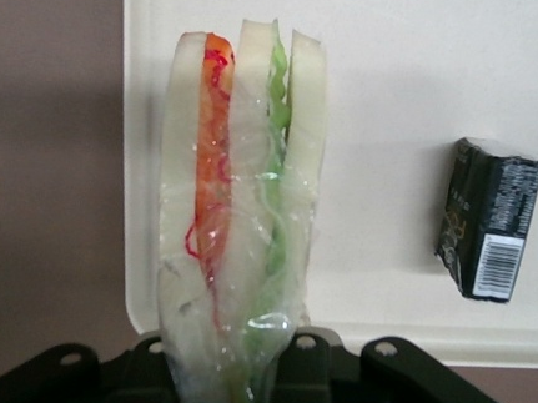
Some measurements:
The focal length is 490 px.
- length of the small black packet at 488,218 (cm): 7.5
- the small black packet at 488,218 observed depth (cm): 23.3
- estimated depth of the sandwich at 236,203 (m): 0.132
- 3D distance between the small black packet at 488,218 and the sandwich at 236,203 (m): 0.148
